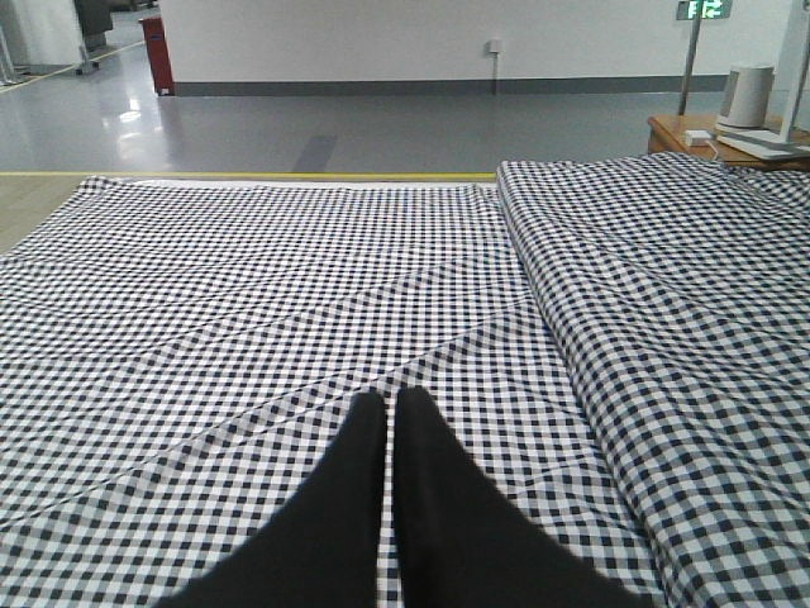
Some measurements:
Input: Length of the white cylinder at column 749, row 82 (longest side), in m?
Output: 0.177 meters
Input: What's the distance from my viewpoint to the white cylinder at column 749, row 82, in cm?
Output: 179.2 centimeters
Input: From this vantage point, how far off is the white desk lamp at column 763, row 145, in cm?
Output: 169.9 centimeters
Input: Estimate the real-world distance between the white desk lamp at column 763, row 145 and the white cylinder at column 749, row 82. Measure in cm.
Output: 21.8 centimeters
